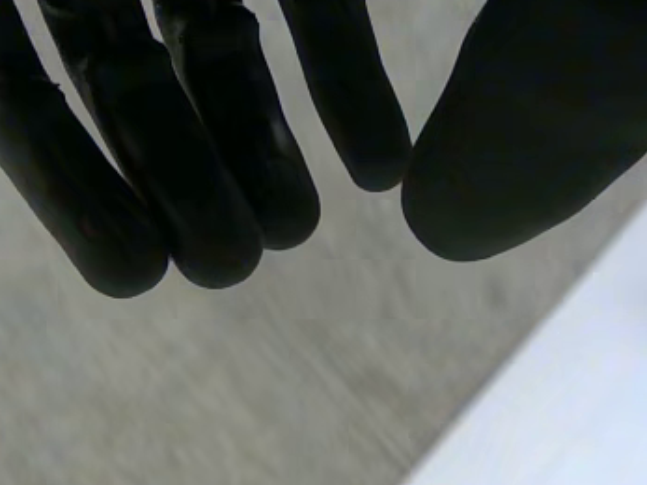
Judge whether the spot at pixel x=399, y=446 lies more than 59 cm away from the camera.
yes
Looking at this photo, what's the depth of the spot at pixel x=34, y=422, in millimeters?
roughly 641 mm
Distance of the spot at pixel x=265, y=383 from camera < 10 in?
no
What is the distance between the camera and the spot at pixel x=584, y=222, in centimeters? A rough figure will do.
roughly 89 cm
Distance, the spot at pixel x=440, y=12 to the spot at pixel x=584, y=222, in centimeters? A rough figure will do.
roughly 30 cm
